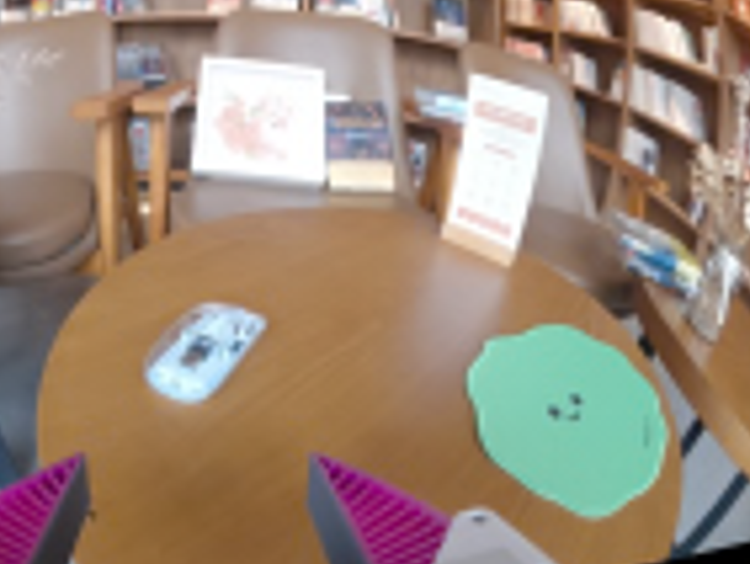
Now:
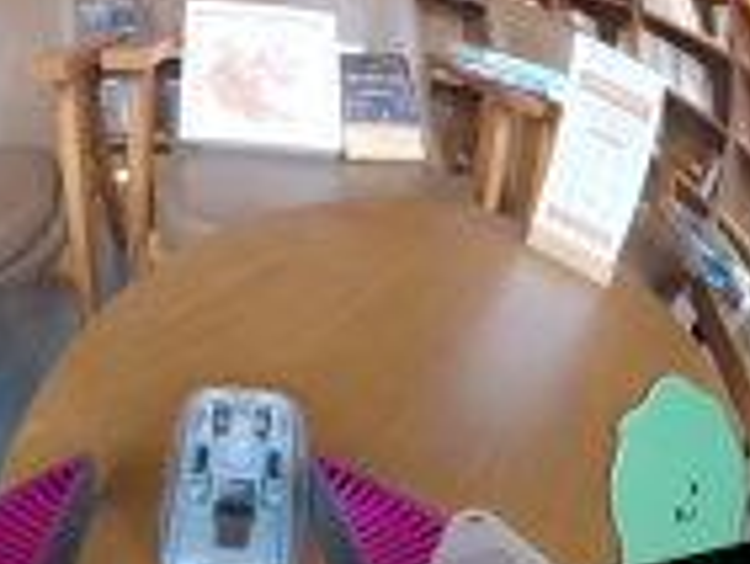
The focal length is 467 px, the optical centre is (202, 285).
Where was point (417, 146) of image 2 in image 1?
[390, 180]
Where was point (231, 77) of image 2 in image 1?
[236, 121]
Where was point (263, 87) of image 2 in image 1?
[262, 130]
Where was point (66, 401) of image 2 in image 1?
[102, 298]
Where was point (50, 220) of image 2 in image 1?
[86, 228]
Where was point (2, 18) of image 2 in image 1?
[50, 63]
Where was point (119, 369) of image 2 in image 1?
[135, 285]
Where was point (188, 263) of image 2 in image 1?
[184, 238]
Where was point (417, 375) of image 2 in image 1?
[320, 297]
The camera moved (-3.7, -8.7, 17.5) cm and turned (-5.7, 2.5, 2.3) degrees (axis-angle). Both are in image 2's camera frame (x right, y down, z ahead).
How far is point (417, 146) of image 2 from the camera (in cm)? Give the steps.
Same point in image 1: (390, 180)
Lens distortion: too large to triangulate
Estimated depth ≈ 77.0 cm
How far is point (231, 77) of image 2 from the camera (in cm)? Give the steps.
Same point in image 1: (236, 121)
Lens distortion: too large to triangulate
Estimated depth ≈ 78.4 cm
